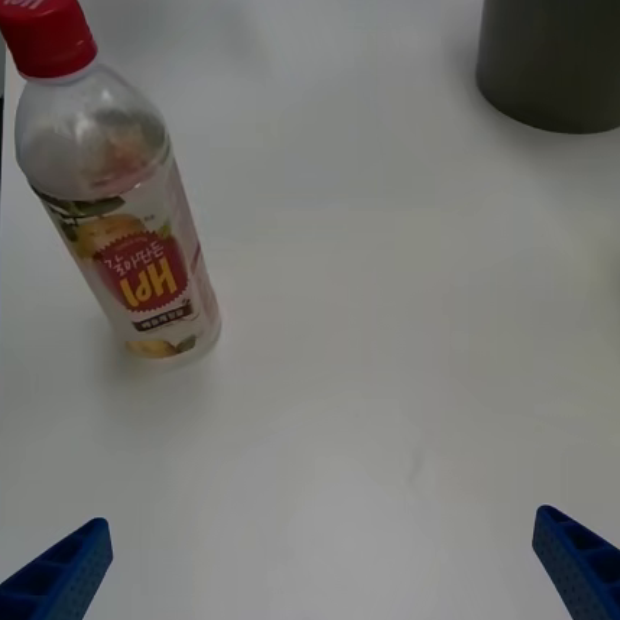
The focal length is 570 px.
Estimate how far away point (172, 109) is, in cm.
49.9
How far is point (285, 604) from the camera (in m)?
0.28
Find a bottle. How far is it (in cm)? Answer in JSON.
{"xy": [109, 172], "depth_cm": 23.8}
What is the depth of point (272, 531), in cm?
30.1
